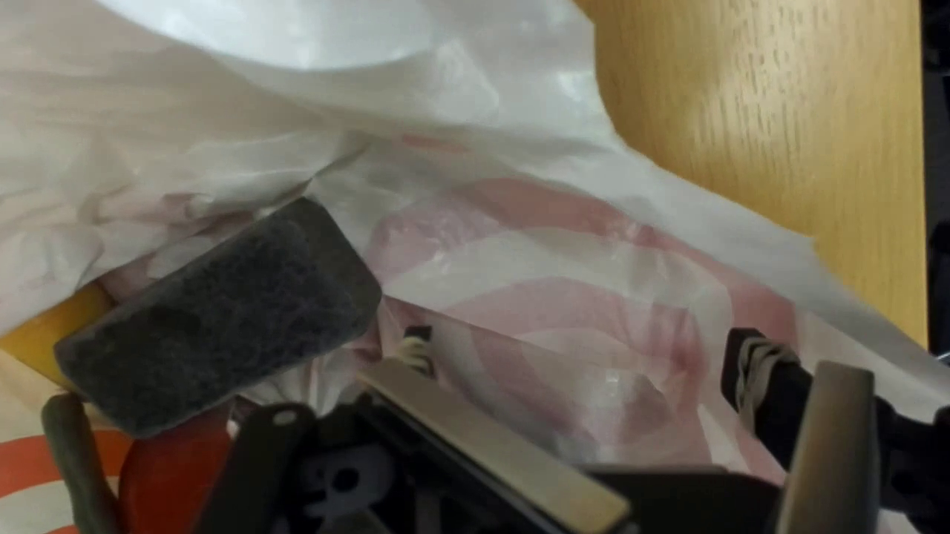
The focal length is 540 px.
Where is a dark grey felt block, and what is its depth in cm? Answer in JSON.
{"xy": [223, 318], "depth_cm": 19.1}
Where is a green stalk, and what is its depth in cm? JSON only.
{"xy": [78, 463], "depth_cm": 21.0}
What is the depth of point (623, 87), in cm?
20.6
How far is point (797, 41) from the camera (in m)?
0.195
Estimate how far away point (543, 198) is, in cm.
20.6
